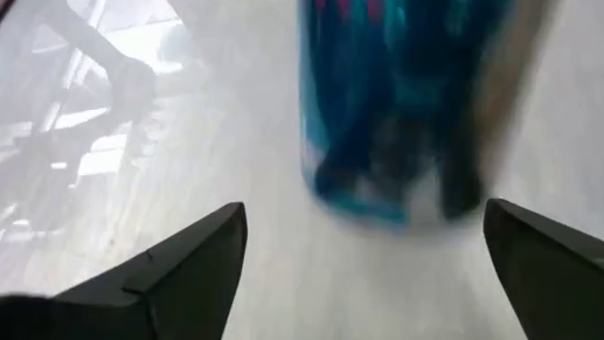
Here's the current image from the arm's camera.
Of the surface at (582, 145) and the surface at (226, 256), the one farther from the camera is the surface at (582, 145).
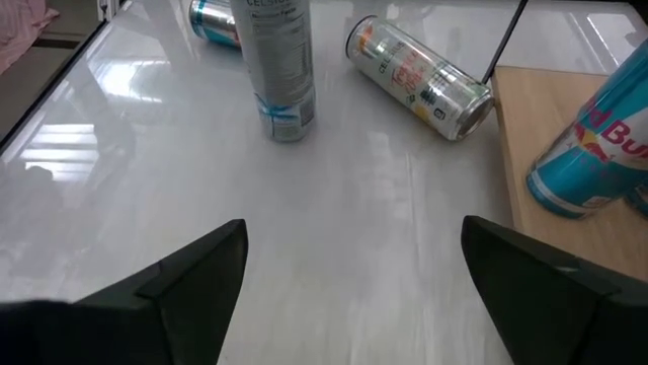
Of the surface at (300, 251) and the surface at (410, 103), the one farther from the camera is the surface at (410, 103).
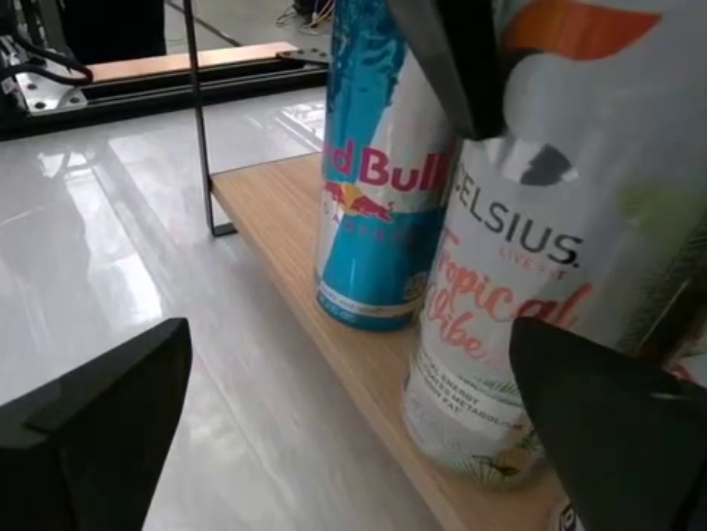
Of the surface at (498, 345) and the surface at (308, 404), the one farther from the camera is the surface at (308, 404).
